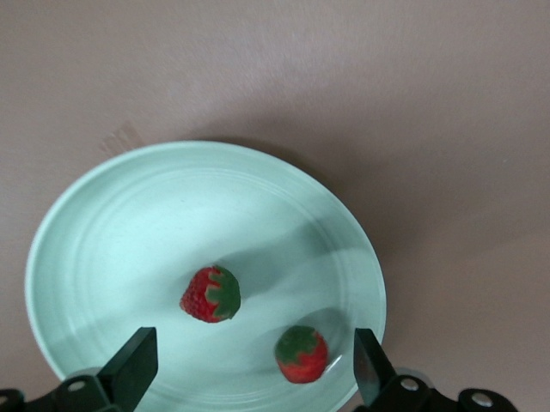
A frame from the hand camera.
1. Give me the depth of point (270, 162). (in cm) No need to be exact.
Roughly 16 cm
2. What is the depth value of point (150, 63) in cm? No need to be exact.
Roughly 17 cm
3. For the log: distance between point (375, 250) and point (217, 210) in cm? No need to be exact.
Roughly 10 cm
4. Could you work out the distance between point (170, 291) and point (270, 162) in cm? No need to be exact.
Roughly 10 cm
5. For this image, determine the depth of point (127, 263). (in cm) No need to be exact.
Roughly 19 cm
